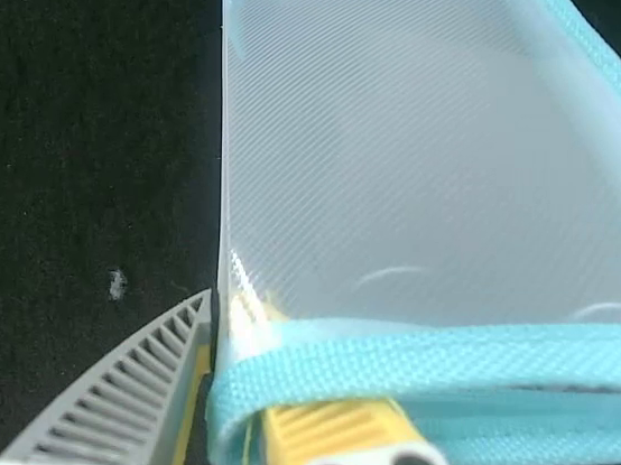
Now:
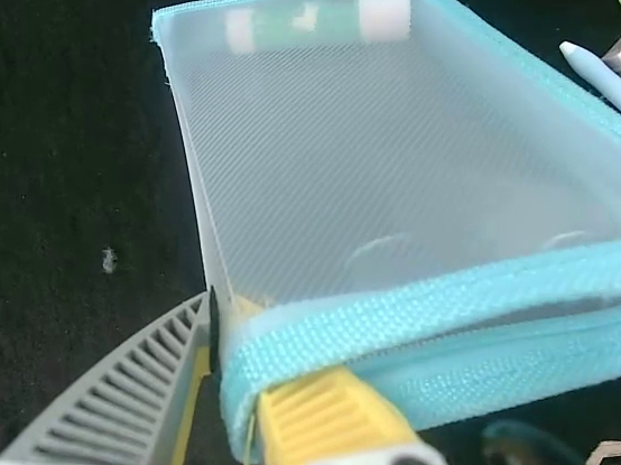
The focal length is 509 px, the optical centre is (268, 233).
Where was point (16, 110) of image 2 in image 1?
[25, 119]
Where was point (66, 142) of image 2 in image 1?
[77, 153]
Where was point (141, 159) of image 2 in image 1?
[159, 169]
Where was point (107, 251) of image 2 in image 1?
[115, 273]
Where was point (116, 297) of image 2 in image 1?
[123, 330]
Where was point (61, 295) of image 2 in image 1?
[59, 327]
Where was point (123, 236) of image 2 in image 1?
[135, 257]
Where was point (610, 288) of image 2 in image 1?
moved
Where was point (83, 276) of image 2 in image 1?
[87, 304]
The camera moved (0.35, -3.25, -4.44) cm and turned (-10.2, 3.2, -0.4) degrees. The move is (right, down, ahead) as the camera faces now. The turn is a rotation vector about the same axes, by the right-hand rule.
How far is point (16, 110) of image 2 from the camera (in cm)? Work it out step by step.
Match in image 1: (25, 119)
Lens distortion: small
Without the rotation = (25, 119) rotated by (10.2, -3.2, 0.4) degrees = (-26, 12)
Disparity in y = 12 - 110 = -98 px
Pixels from centre = 12 - 233 = -221 px
Depth = (focal length * move down - pixels from centre * move ahead) / disparity = (509 * (-3.25) - (-221) * (-4.44)) / (-98) = (-1654.25 - 981.24) / (-98) = -2635.49 / (-98) = 26.9 cm
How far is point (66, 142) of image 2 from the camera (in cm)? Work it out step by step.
Match in image 1: (77, 153)
Lens distortion: small
Without the rotation = (77, 153) rotated by (10.2, -3.2, 0.4) degrees = (35, 52)
Disparity in y = 52 - 142 = -90 px
Pixels from centre = 52 - 233 = -181 px
Depth = (focal length * move down - pixels from centre * move ahead) / disparity = (509 * (-3.25) - (-181) * (-4.44)) / (-90) = (-1654.25 - 803.64) / (-90) = -2457.89 / (-90) = 27.3 cm
